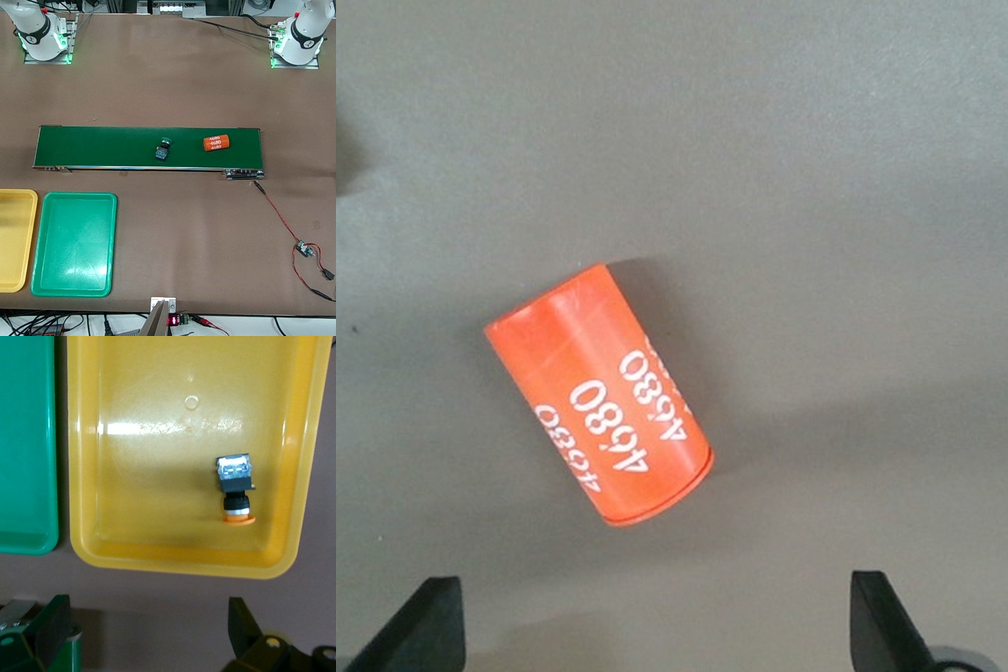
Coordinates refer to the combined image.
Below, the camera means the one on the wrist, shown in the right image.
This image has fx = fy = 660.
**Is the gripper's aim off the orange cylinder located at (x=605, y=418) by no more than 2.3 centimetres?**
no

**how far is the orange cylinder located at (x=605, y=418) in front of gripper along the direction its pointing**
The axial distance from the jaws to the orange cylinder located at (x=605, y=418) is 2.0 inches.

